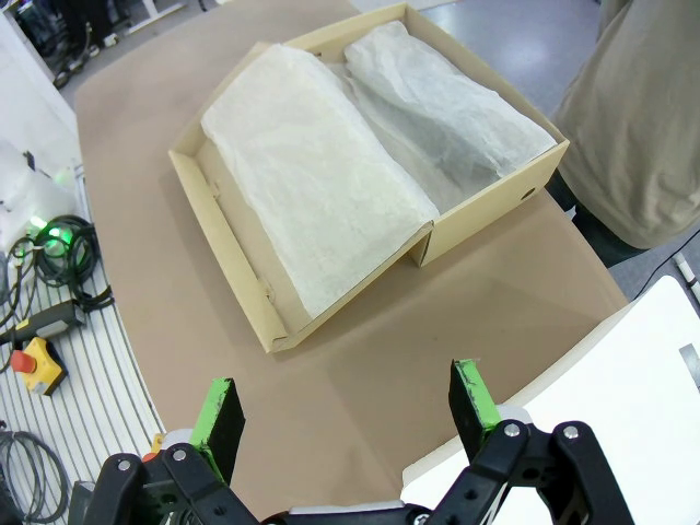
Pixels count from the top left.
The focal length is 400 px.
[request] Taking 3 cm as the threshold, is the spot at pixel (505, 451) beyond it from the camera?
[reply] Yes
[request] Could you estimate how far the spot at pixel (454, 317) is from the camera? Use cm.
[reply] 45.4 cm
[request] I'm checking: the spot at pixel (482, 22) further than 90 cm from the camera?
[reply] Yes
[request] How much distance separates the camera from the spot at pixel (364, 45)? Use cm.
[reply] 51.3 cm
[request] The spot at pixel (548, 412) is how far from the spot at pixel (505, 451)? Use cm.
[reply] 24.4 cm
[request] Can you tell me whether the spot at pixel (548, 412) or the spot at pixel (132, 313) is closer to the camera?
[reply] The spot at pixel (548, 412)
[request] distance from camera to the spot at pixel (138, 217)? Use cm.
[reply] 52.7 cm
